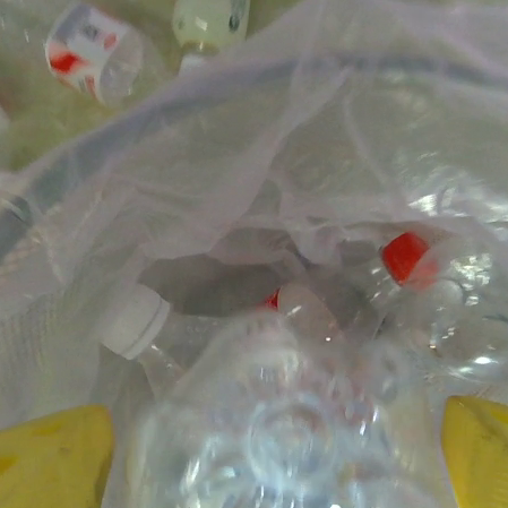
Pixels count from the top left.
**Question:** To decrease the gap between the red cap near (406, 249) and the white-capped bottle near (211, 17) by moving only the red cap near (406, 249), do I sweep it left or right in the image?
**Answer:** Left.

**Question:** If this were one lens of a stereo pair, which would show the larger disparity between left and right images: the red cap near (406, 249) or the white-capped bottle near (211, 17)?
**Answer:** The red cap.

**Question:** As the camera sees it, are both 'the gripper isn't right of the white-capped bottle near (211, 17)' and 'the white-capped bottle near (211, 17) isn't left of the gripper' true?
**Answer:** No.

